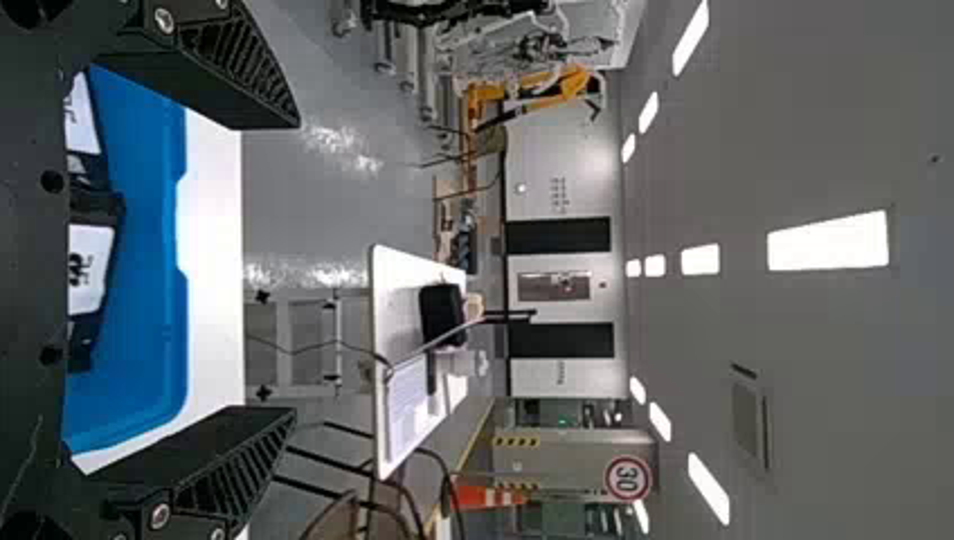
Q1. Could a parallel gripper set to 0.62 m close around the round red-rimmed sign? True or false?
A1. true

